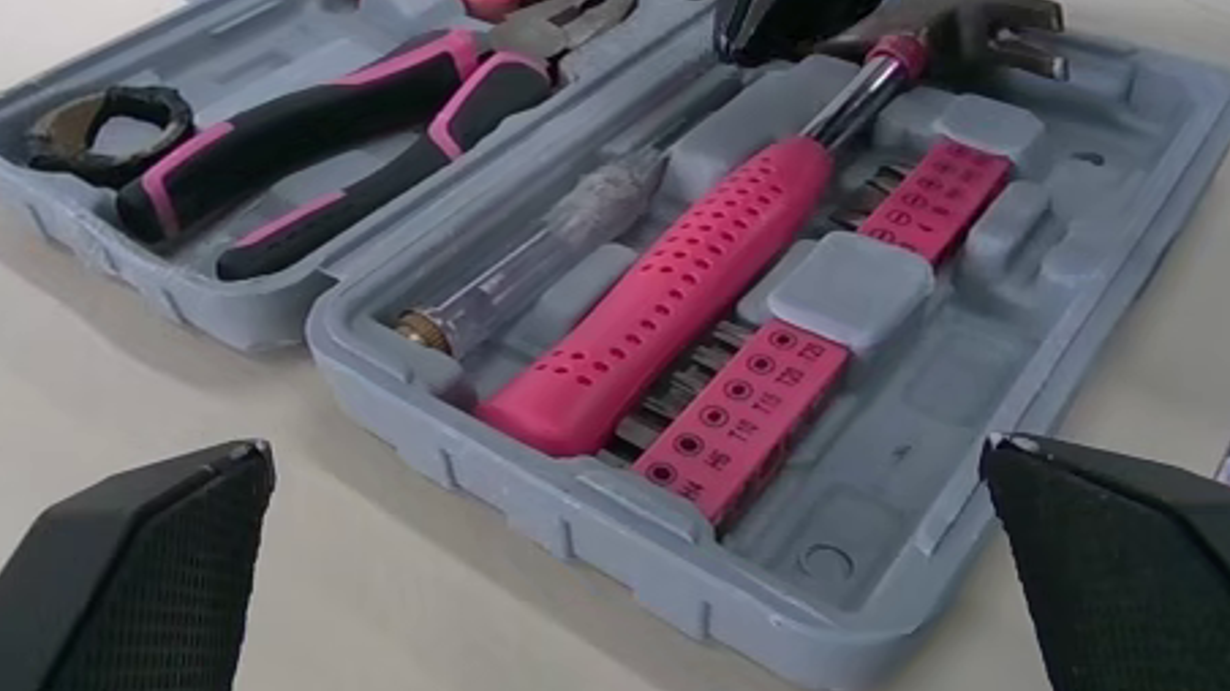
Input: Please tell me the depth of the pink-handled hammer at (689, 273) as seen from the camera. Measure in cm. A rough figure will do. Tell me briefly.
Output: Around 20 cm.
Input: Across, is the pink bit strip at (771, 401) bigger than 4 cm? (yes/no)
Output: no
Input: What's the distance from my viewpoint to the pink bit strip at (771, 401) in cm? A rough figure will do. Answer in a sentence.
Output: The depth is 18 cm.
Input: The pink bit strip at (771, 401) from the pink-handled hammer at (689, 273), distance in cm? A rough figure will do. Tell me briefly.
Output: Estimated: 3 cm.
